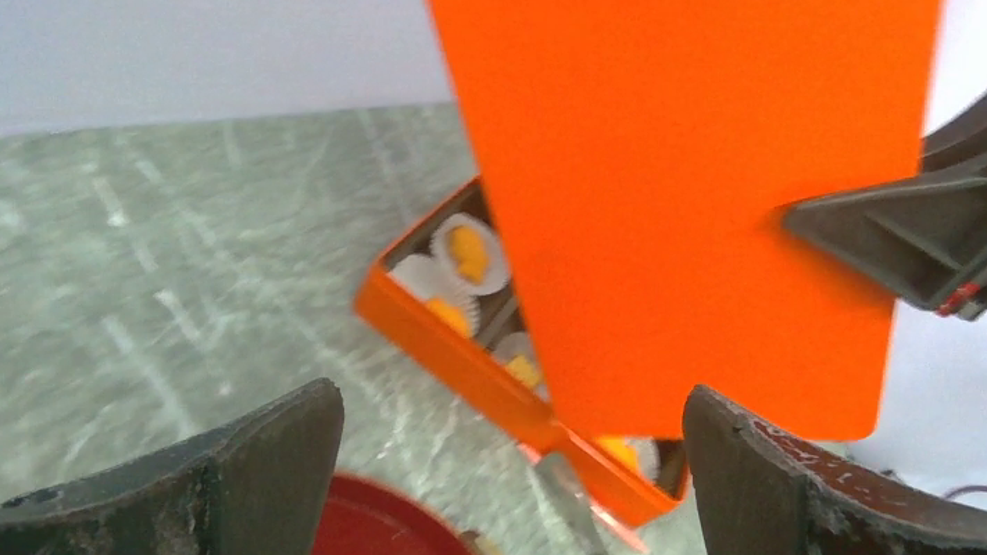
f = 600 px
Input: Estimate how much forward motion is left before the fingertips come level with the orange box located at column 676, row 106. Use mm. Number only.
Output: 157
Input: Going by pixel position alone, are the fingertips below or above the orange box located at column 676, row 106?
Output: Below.
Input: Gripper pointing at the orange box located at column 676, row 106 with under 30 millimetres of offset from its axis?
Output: No.
